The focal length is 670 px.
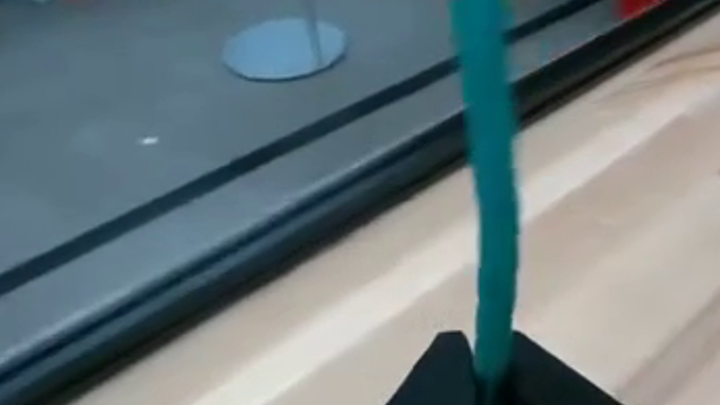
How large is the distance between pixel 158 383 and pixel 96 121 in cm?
184.5

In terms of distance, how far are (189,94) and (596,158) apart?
5.983ft

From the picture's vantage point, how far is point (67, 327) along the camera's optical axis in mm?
276

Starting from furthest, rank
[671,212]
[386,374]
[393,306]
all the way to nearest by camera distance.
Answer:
[671,212] > [393,306] > [386,374]

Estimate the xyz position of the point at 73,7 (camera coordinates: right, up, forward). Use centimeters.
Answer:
(-105.0, 71.3, 258.9)

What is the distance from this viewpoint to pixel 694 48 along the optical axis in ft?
1.448

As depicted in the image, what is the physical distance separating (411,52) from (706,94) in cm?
180.4

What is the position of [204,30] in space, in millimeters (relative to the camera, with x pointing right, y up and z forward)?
(-527, 583, 2374)

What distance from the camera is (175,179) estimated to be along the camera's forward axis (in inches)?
67.98

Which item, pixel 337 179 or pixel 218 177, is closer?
pixel 337 179

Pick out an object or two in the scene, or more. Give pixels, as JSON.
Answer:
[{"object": "teal cord", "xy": [496, 183]}]

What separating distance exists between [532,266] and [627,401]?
7.7 cm

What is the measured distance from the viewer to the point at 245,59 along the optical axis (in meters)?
2.174

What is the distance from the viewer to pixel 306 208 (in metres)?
0.325

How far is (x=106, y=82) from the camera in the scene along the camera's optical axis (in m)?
2.136

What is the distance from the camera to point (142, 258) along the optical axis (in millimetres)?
1506

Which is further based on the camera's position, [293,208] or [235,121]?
[235,121]

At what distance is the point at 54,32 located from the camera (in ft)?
7.974
